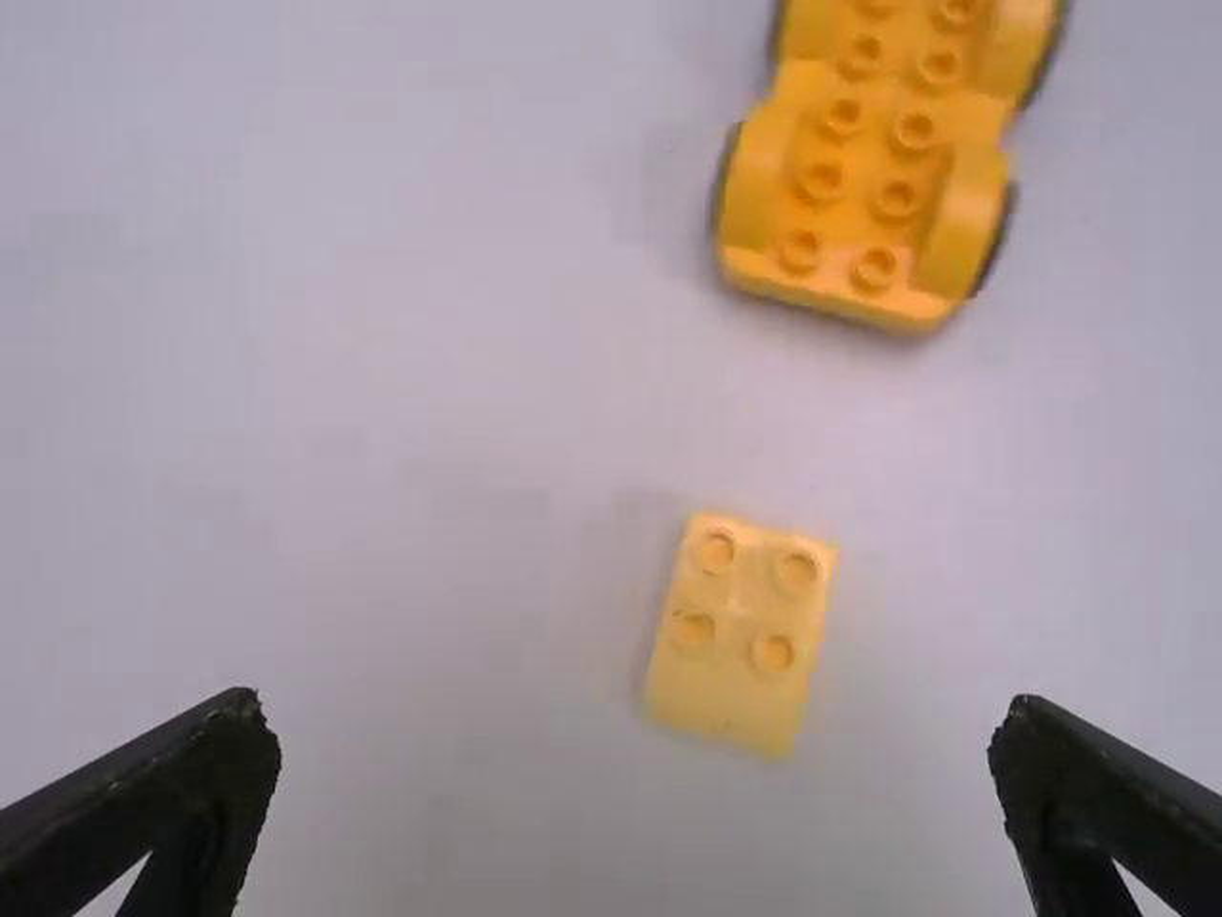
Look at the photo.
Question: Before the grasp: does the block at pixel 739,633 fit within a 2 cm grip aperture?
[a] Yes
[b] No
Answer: [b] No

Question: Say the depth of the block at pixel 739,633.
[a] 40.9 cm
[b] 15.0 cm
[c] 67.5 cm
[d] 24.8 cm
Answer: [b] 15.0 cm

